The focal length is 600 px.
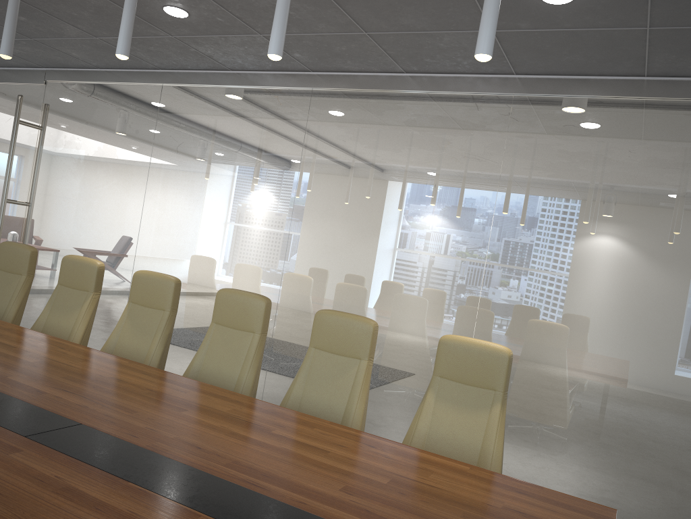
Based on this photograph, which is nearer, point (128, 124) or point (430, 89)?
point (430, 89)

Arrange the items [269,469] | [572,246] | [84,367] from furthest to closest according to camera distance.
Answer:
[572,246]
[84,367]
[269,469]

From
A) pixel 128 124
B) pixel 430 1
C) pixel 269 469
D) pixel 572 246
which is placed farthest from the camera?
pixel 128 124

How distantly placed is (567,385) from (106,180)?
5572 millimetres

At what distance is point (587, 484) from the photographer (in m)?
4.69

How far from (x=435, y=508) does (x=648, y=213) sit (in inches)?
133

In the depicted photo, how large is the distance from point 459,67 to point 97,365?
12.1 feet

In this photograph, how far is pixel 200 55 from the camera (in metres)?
6.04

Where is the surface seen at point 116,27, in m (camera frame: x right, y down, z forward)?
(-2.13, -2.16, 5.57)

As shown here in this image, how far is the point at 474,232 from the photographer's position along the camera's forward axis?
5199 mm

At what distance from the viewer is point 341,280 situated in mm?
5726

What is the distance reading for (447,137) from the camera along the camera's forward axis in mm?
5357

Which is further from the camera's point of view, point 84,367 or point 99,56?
point 99,56

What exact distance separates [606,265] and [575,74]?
1.56 m

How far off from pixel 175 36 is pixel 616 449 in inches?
204

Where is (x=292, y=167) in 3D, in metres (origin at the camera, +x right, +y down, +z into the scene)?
(-0.54, -0.92, 6.05)

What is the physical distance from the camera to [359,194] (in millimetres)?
5704

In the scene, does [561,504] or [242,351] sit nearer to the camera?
[561,504]

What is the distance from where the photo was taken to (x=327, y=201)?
585 centimetres

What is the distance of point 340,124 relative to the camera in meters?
5.84

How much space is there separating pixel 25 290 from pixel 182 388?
8.39 feet

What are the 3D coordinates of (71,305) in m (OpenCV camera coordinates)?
(-2.16, 0.37, 4.73)

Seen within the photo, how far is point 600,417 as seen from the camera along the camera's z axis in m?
4.68
